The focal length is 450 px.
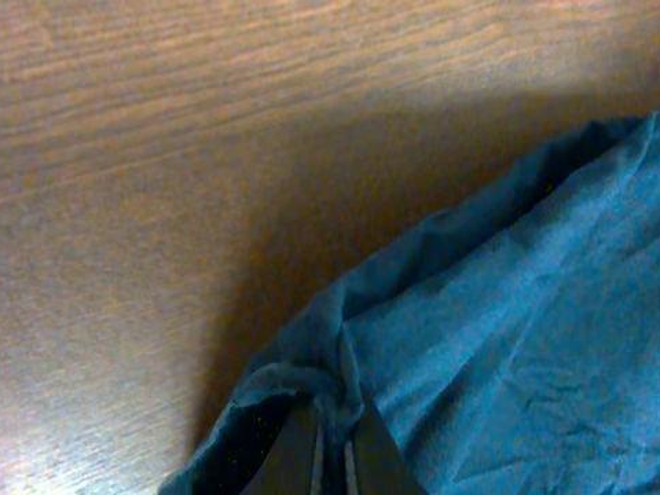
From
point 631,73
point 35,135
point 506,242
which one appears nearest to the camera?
point 35,135

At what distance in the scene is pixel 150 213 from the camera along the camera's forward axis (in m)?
0.191

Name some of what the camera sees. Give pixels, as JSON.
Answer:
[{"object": "blue fabric", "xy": [336, 389]}]

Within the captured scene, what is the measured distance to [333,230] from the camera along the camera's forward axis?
0.211 meters

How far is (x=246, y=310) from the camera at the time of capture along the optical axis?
0.207 m

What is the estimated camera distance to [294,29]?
0.635ft

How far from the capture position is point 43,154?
179 mm

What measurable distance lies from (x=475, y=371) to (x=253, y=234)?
0.127m

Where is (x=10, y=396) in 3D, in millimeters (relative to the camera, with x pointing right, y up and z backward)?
(-135, -63, -189)

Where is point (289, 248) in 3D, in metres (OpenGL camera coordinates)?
(-0.019, 0.000, -0.207)

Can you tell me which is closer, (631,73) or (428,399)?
(428,399)

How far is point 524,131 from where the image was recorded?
227 mm

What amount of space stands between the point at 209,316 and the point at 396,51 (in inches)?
5.87

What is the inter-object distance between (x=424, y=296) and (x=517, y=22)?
0.144m

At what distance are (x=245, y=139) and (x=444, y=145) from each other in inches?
3.78

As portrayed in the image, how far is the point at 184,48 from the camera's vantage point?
0.185 meters

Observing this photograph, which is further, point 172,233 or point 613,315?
point 613,315

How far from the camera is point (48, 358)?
0.190 metres
